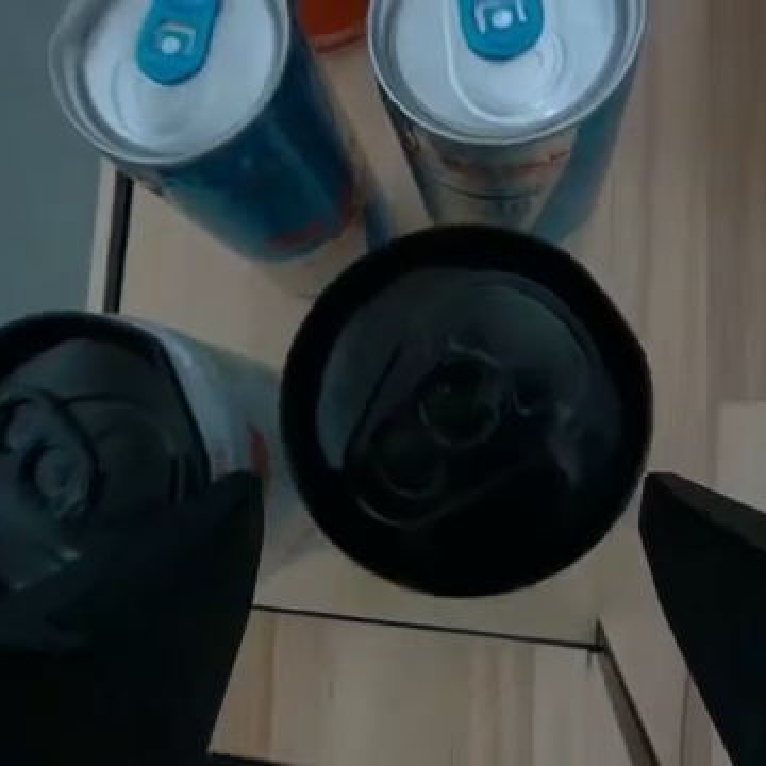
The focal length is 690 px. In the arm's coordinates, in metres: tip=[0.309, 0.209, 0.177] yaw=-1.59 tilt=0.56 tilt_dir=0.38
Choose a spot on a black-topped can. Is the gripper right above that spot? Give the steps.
Black-topped can: at (469, 373)
Where the gripper would land: (536, 503)
Error right in the image ≈ 0.001 m
Error up in the image ≈ 0.022 m
Image right, in the arm's axes = (cos(yaw), sin(yaw)) = (cos(-1.59), sin(-1.59)) = (-0.019, -1.000)
Image up, in the arm's axes = (-sin(yaw), cos(yaw)) = (1.000, -0.019)
Move = error right × image right + error up × image up = 0.001 × (-0.019, -1.000) + 0.022 × (1.000, -0.019) = (0.022, -0.001) m
Goal = tip + move = (0.309, 0.209) + (0.022, -0.001) = (0.331, 0.208) m
Distance to move = √(0.022² + (-0.001)²) = 0.022 m
Lined up (within 0.02 m)? 0.022 ≥ 0.02, so no
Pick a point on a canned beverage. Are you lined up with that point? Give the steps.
Canned beverage: at (190, 86)
Where the gripper would land: (536, 503)
Error right in the image ≈ -0.055 m
Error up in the image ≈ 0.083 m
Image right, in the arm's axes = (cos(yaw), sin(yaw)) = (cos(-1.59), sin(-1.59)) = (-0.019, -1.000)
Image up, in the arm's axes = (-sin(yaw), cos(yaw)) = (1.000, -0.019)
Move = error right × image right + error up × image up = -0.055 × (-0.019, -1.000) + 0.083 × (1.000, -0.019) = (0.084, 0.053) m
Goal = tip + move = (0.309, 0.209) + (0.084, 0.053) = (0.393, 0.262) m
Distance to move = √(0.084² + 0.053²) = 0.099 m
Lined up (within 0.02 m)? 0.099 ≥ 0.02, so no
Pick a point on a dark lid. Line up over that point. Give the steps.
Dark lid: at (56, 450)
Where the gripper would land: (536, 503)
Error right in the image ≈ -0.063 m
Error up in the image ≈ 0.010 m
Image right, in the arm's axes = (cos(yaw), sin(yaw)) = (cos(-1.59), sin(-1.59)) = (-0.019, -1.000)
Image up, in the arm's axes = (-sin(yaw), cos(yaw)) = (1.000, -0.019)
Move = error right × image right + error up × image up = -0.063 × (-0.019, -1.000) + 0.010 × (1.000, -0.019) = (0.011, 0.063) m
Goal = tip + move = (0.309, 0.209) + (0.011, 0.063) = (0.320, 0.272) m
Distance to move = √(0.011² + 0.063²) = 0.064 m
Lined up before the move (within 0.02 m)? 0.064 ≥ 0.02, so no
